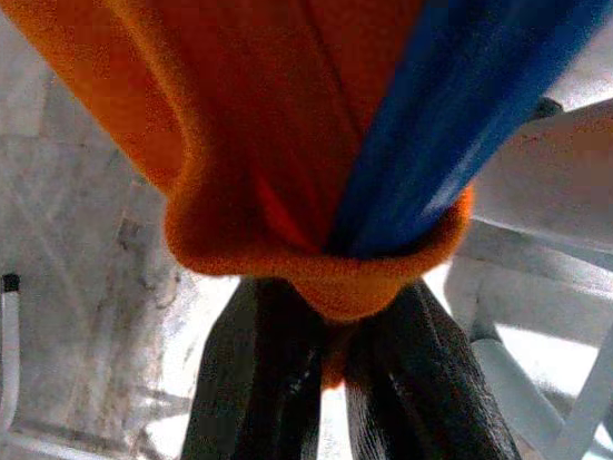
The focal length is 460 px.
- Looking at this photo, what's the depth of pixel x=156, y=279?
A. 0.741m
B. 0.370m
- A
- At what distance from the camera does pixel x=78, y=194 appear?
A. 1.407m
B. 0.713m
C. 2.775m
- B
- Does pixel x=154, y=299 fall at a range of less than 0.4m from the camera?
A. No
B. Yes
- A
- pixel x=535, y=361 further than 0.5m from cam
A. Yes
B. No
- A
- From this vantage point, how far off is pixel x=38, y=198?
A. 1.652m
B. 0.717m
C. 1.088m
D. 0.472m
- B
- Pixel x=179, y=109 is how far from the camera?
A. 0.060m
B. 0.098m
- A
